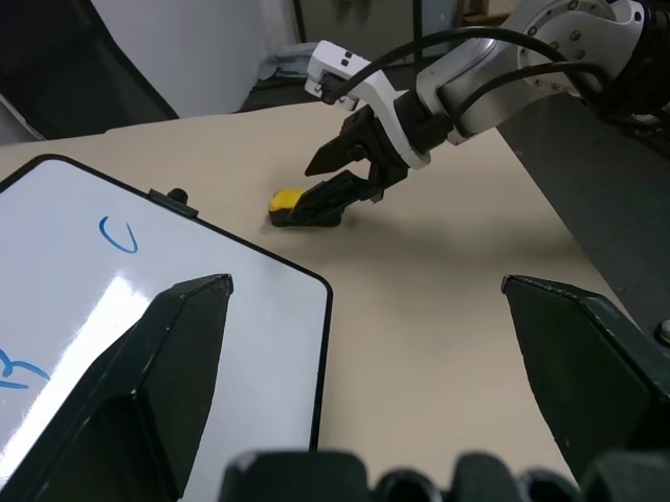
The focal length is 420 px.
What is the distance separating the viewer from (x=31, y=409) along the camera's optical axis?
15.4 cm

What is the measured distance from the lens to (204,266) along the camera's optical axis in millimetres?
250

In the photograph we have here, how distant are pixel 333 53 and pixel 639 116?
220 mm

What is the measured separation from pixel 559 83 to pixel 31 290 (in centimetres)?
32.8

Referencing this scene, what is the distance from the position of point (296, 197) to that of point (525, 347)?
340mm

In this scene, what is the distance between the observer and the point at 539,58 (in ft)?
0.85

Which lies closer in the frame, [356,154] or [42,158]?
[42,158]

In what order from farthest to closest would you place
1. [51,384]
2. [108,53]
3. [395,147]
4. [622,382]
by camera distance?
1. [108,53]
2. [395,147]
3. [51,384]
4. [622,382]

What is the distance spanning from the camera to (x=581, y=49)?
257mm

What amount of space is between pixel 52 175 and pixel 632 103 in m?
0.36

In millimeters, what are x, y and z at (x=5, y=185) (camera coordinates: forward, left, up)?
(211, 171, 35)

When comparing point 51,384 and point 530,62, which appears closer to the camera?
point 51,384

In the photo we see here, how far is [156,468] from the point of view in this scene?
0.06 metres

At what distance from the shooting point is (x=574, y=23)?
0.25 m

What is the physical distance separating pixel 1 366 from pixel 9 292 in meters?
0.04

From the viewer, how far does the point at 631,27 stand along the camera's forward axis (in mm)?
244

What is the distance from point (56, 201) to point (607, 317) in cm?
25.1

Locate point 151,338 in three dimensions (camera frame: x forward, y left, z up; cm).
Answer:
(6.4, 2.9, -1.3)

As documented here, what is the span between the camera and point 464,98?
0.29 metres

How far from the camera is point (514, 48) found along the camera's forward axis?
10.48 inches

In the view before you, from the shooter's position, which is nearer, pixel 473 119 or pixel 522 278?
pixel 522 278

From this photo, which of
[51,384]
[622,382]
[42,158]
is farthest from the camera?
[42,158]

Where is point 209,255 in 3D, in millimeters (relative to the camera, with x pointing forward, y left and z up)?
(258, 78, -2)
